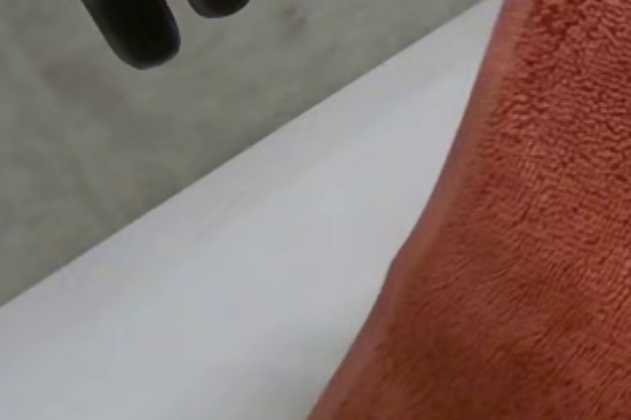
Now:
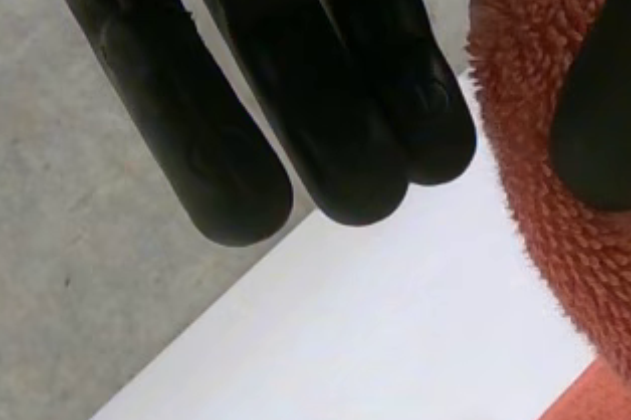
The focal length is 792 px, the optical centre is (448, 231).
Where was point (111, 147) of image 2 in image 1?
out of view
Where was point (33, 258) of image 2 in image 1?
out of view
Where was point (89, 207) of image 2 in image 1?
out of view
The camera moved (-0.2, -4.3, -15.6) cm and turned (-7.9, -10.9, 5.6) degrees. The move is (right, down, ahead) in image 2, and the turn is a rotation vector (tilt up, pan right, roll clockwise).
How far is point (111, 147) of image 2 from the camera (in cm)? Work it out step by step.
Match in image 1: out of view, so can't triangulate
Estimated depth ~ 66.9 cm
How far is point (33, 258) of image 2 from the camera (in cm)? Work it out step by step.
Match in image 1: out of view, so can't triangulate
Estimated depth ~ 64.6 cm
